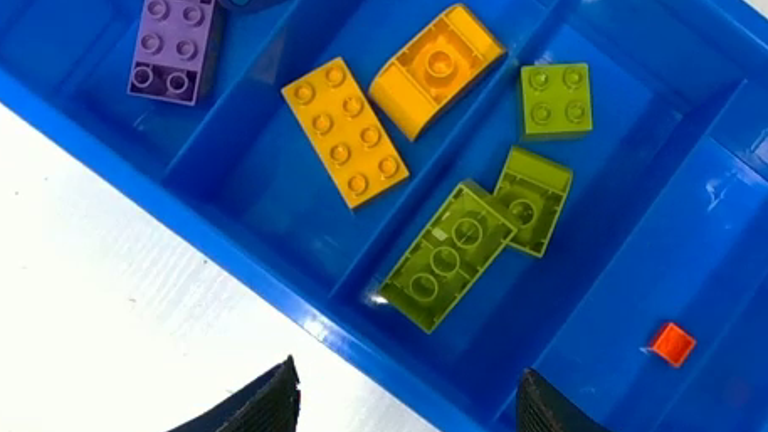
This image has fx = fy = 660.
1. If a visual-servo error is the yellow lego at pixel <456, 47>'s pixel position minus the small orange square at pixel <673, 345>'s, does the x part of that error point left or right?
Left.
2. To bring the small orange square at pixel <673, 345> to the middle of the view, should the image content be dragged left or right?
Left.
